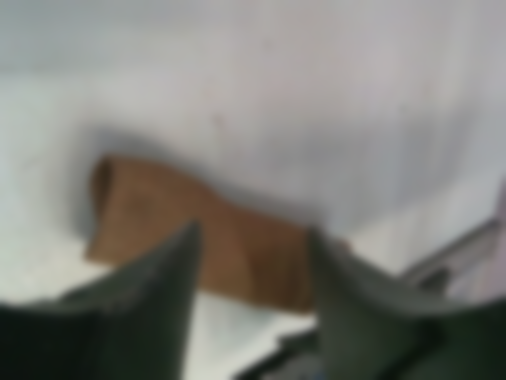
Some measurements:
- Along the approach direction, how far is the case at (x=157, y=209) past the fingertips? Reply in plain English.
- I'd say 5.0 cm.
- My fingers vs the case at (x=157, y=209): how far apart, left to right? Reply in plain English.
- I'd say 6.2 cm left.
